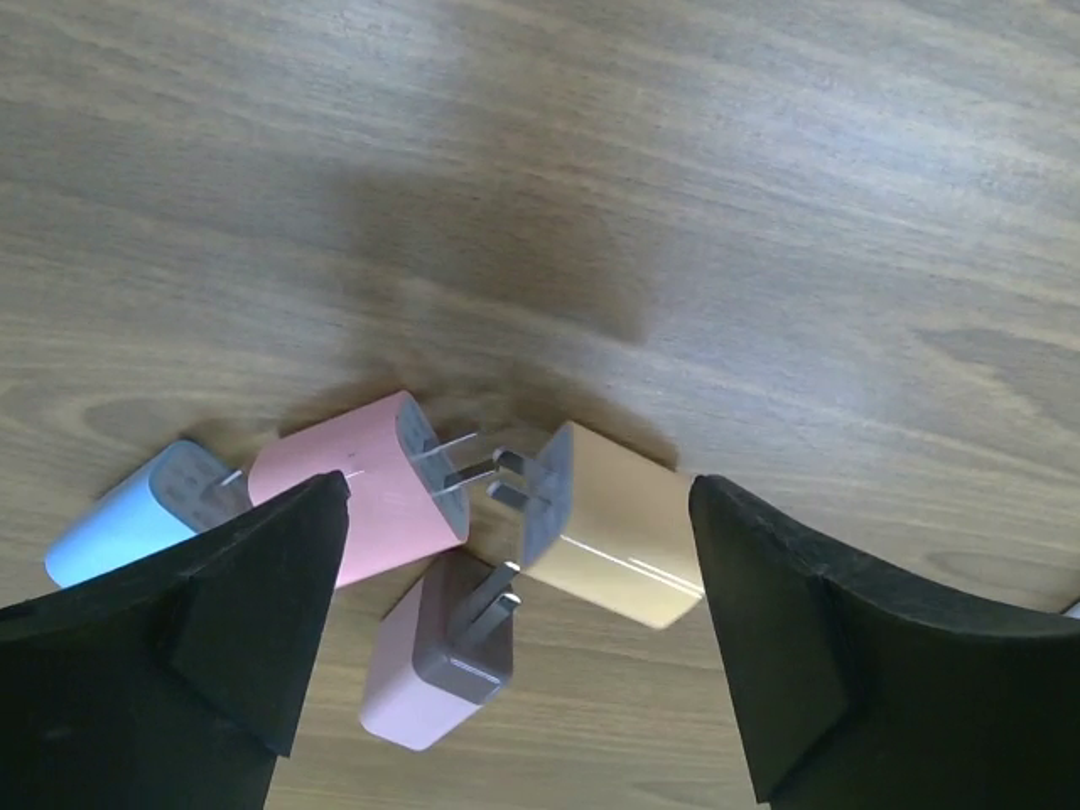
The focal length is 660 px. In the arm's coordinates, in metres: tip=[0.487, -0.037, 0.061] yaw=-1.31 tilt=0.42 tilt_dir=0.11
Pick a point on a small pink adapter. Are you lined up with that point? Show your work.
Small pink adapter: pixel (410, 498)
Spot straight below the gripper: (514, 407)
Error right in the picture ≈ -0.027 m
Error up in the picture ≈ -0.010 m
Picture right, in the arm's axes = (cos(yaw), sin(yaw)) = (cos(-1.31), sin(-1.31)) = (0.258, -0.966)
Picture up, in the arm's axes = (-sin(yaw), cos(yaw)) = (0.966, 0.258)
Move = error right × picture right + error up × picture up = -0.027 × (0.258, -0.966) + (-0.010) × (0.966, 0.258) = (-0.017, 0.024) m
Goal = tip + move = (0.487, -0.037) + (-0.017, 0.024) = (0.470, -0.013) m
Length of the move = √((-0.017)² + 0.024²) = 0.029 m
Lined up (within 0.02 m)? 0.029 ≥ 0.02, so no
